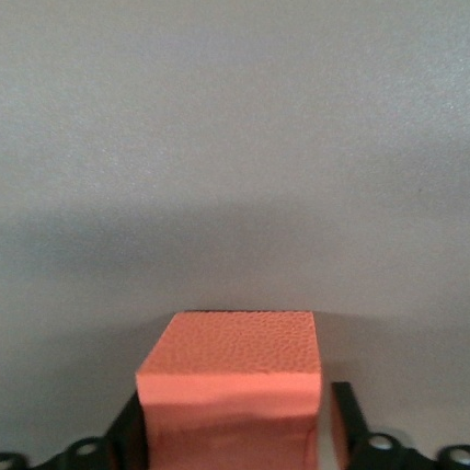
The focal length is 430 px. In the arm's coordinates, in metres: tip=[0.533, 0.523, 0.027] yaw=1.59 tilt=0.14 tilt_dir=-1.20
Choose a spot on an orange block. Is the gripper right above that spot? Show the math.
Orange block: pixel (232, 402)
Where the gripper would land: (245, 399)
Offset right in the image ≈ 0.002 m
Offset up in the image ≈ 0.017 m
Image right, in the arm's axes = (cos(yaw), sin(yaw)) = (cos(1.59), sin(1.59)) = (-0.019, 1.000)
Image up, in the arm's axes = (-sin(yaw), cos(yaw)) = (-1.000, -0.019)
Move = offset right × image right + offset up × image up = 0.002 × (-0.019, 1.000) + 0.017 × (-1.000, -0.019) = (-0.017, 0.002) m
Target = tip + move = (0.533, 0.523) + (-0.017, 0.002) = (0.516, 0.525) m
Length of the move = √((-0.017)² + 0.002²) = 0.017 m
Lined up (within 0.02 m)? 0.017 < 0.02, so yes
